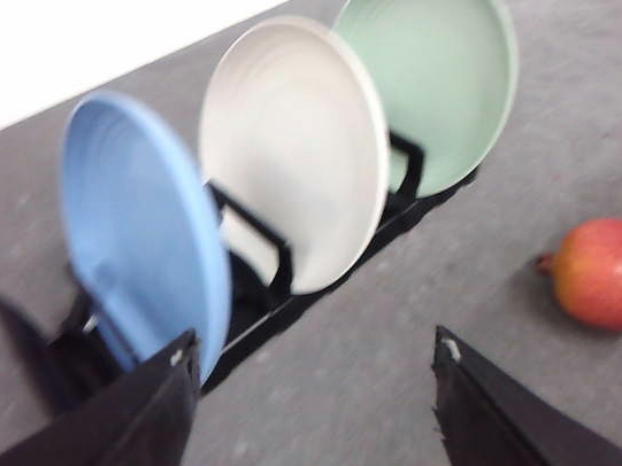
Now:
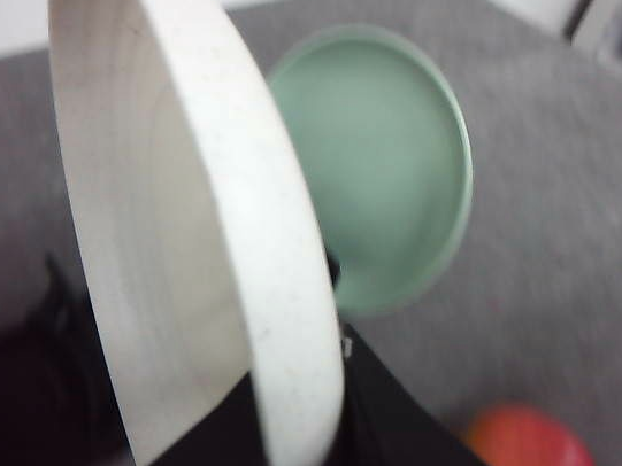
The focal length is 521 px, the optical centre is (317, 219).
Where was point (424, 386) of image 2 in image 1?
[512, 242]
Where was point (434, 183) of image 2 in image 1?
[486, 69]
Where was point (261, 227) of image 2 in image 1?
moved
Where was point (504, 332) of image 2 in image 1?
[570, 194]
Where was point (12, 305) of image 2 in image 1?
hidden
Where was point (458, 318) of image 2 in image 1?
[528, 192]
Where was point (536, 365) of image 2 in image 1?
[603, 213]
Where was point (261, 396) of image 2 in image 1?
on the gripper
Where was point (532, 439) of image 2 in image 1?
[610, 235]
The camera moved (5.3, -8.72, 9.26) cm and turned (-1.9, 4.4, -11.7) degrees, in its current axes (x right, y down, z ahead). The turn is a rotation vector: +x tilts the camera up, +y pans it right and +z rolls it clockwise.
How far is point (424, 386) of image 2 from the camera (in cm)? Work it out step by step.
Same point in image 1: (512, 242)
Lens distortion: small
Without the rotation = (512, 242) rotated by (1.9, -4.4, 11.7) degrees = (461, 258)
Shift in y = 258 - 386 = -128 px
Pixels from centre = 258 - 219 = 39 px
Depth = (focal length × move down - pixels from centre × move ahead) / shift = (521 × (-8.72) - 39 × 9.26) / (-128) = (-4543.12 - 361.14) / (-128) = -4904.26 / (-128) = 38.3 cm
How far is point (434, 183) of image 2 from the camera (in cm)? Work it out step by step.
Same point in image 1: (486, 69)
Lens distortion: small
Without the rotation = (486, 69) rotated by (1.9, -4.4, 11.7) degrees = (472, 87)
Shift in y = 87 - 183 = -96 px
Pixels from centre = 87 - 219 = -132 px
Depth = (focal length × move down - pixels from centre × move ahead) / shift = (521 × (-8.72) - (-132) × 9.26) / (-96) = (-4543.12 - (-1222.32)) / (-96) = -3320.8 / (-96) = 34.6 cm
